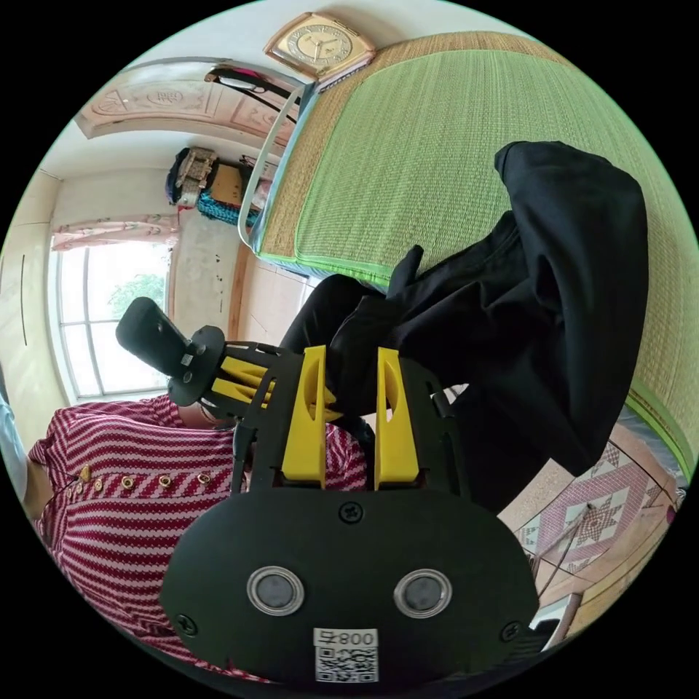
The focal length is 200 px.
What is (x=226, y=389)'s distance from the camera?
0.476 ft
